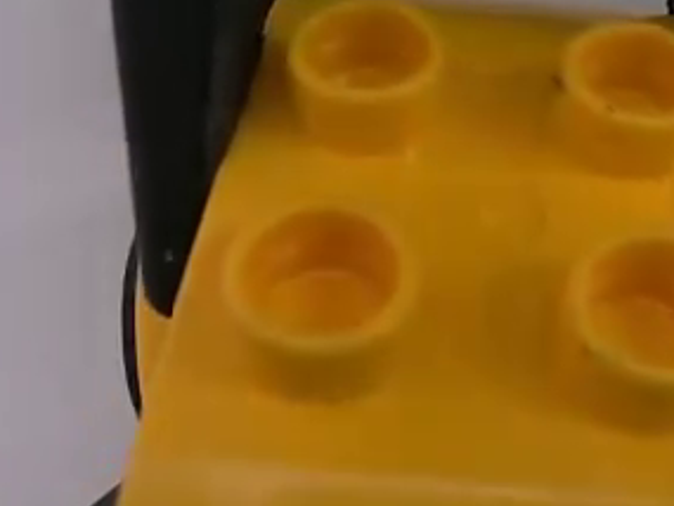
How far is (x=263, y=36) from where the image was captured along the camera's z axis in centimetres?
6.8

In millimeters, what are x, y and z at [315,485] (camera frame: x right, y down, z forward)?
(-1, 12, 51)

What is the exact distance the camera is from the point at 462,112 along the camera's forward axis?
0.06 metres

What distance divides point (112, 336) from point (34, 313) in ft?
0.04

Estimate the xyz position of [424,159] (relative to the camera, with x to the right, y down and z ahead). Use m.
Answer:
(0.006, -0.006, 0.061)

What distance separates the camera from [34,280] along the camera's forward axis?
0.437 ft

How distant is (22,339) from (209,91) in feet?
0.25

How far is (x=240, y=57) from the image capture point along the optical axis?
2.56 inches

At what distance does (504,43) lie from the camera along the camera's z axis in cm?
6.7

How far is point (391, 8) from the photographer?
0.217 ft

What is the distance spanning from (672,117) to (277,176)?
0.086ft

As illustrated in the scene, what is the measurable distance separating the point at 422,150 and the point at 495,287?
11 millimetres

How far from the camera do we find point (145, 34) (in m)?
0.06

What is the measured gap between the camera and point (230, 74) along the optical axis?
0.06 metres

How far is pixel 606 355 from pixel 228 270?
22 mm

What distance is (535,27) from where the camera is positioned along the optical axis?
68 mm

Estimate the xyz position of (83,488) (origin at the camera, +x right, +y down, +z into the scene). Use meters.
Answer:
(-0.029, 0.027, 0.115)
